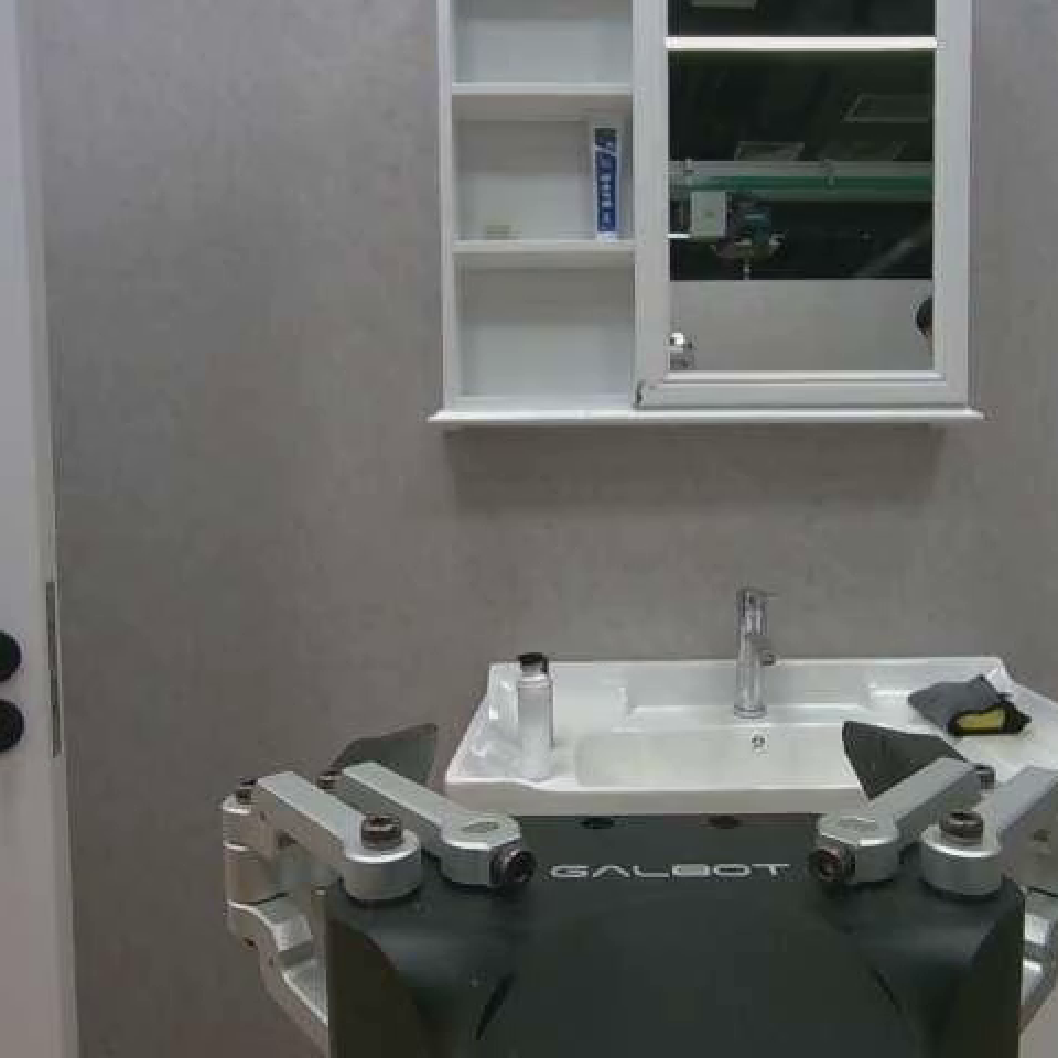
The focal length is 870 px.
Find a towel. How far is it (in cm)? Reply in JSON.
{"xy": [968, 706], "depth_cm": 118.6}
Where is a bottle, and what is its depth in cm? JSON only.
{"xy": [534, 710], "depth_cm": 100.1}
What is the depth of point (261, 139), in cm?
130.2
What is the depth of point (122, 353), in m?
1.322
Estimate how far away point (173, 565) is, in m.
1.345
